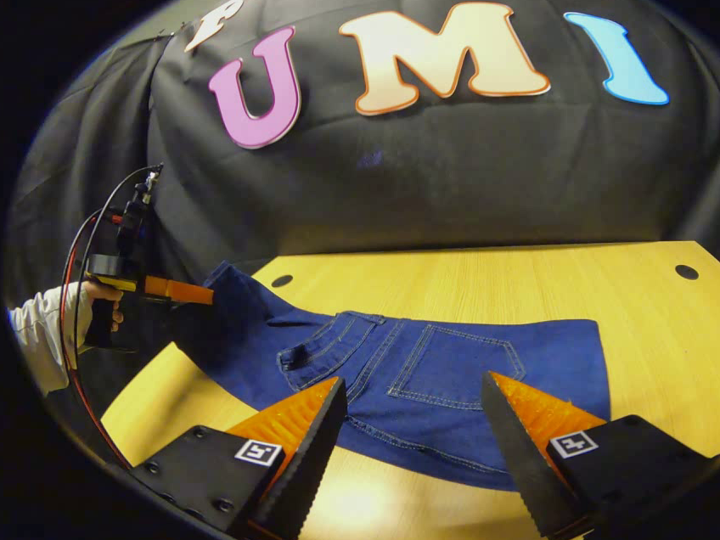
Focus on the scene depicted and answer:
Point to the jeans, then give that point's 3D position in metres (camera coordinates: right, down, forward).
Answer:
(411, 378), at (0.049, 0.128, 0.258)

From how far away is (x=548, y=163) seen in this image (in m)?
0.369

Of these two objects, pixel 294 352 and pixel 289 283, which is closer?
pixel 294 352

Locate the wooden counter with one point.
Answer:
(674,327)

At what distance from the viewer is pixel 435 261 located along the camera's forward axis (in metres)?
0.544

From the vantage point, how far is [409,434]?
0.657 feet

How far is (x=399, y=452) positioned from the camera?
0.193 meters

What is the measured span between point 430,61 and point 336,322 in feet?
1.804

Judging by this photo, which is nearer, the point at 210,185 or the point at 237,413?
the point at 237,413

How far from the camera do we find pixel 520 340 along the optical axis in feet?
0.832

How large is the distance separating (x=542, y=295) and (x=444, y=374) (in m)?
0.227

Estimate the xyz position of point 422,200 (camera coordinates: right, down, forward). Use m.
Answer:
(0.123, -0.160, 0.523)

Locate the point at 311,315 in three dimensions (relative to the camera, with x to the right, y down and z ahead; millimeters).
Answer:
(-82, 84, 436)

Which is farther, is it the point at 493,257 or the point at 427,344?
the point at 493,257

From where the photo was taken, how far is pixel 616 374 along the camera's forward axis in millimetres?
173

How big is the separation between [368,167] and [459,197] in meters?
0.200

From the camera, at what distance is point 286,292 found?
23.61 inches

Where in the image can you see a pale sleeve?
(42, 331)

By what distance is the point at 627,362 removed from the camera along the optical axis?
0.176 meters

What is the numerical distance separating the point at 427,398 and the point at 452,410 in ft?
0.095
